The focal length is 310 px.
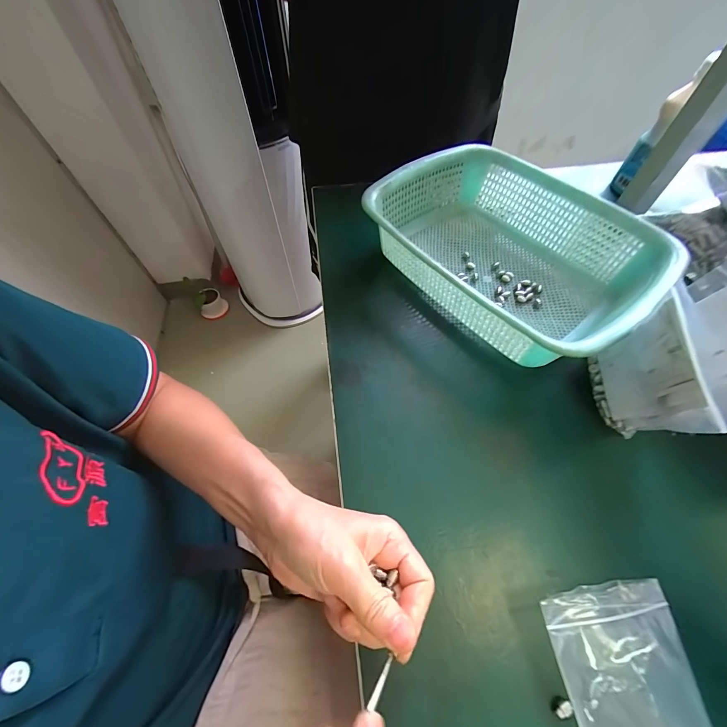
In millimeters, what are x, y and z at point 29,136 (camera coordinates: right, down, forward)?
(-798, -542, 746)

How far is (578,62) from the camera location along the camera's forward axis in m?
1.005

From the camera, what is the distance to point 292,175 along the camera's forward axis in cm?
83.8

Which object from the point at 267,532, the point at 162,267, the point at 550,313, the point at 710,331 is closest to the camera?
the point at 267,532

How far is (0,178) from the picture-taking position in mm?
809

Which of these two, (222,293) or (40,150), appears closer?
(40,150)

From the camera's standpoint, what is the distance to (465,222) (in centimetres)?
43.7

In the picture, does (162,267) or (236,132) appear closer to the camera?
(236,132)

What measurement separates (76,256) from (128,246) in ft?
0.501

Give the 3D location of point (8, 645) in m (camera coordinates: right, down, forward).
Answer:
(-0.157, 0.125, 0.138)

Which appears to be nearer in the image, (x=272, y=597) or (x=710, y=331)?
(x=710, y=331)

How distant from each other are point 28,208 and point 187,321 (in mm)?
552

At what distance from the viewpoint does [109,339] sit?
0.781 ft

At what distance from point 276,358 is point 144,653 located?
1.124 meters

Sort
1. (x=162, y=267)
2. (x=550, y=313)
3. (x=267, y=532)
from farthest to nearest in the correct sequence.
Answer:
(x=162, y=267) → (x=550, y=313) → (x=267, y=532)

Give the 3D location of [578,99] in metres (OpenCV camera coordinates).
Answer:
(0.772, -0.947, 1.124)

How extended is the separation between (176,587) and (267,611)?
0.544 feet

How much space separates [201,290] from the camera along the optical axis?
4.141ft

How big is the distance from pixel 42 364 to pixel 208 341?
1266 mm

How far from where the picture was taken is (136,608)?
219mm

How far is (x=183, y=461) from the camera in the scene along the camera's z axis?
0.266m

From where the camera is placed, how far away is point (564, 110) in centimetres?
114.5

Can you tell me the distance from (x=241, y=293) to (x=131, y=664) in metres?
1.234
